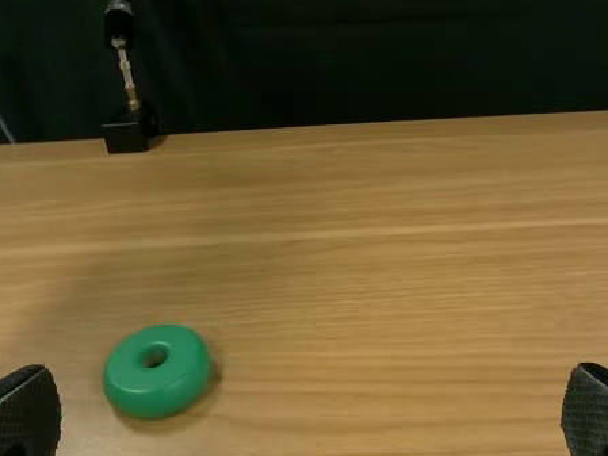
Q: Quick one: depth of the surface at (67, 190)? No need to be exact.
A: I'd say 52 centimeters.
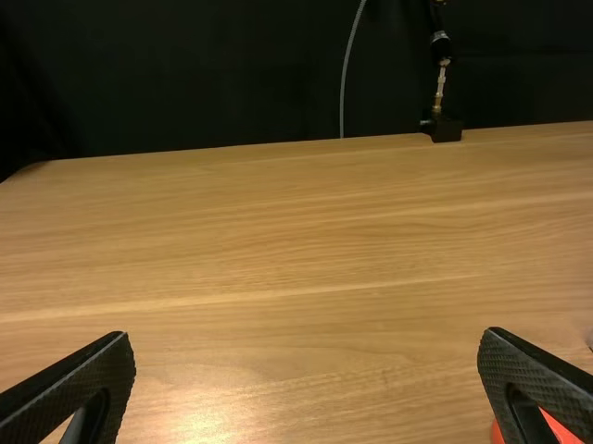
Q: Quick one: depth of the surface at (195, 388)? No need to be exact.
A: I'd say 24 centimeters.
